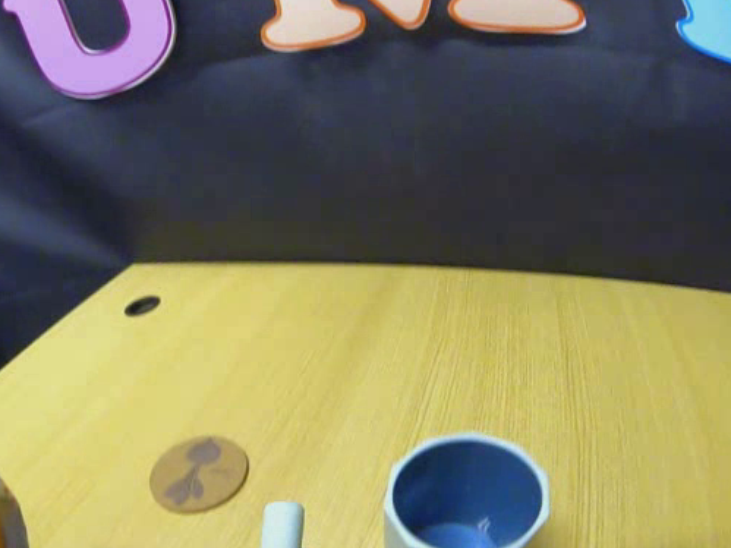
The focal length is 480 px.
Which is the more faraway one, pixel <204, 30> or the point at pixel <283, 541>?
pixel <204, 30>

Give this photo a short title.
Items on a wooden tabletop

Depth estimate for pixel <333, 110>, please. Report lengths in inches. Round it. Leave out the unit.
21

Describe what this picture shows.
A light wooden table holds a blue cup, a round brown disc with a leaf design and a pale rod-like object, with a dark backdrop and colorful letters behind.

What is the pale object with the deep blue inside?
A cup

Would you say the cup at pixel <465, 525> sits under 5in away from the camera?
no

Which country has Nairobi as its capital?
Kenya

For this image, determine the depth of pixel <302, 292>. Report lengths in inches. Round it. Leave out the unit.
24

